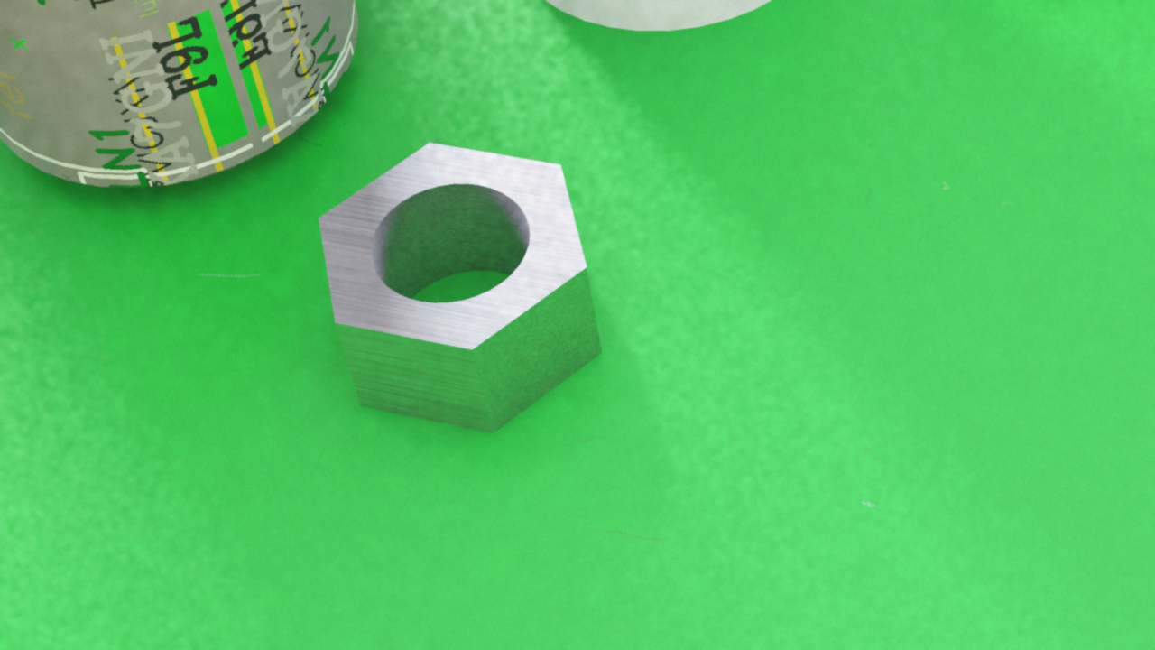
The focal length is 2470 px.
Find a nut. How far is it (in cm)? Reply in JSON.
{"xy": [441, 238], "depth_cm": 39.3}
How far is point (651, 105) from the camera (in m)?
0.420
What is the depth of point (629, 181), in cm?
40.9
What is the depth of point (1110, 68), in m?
0.412
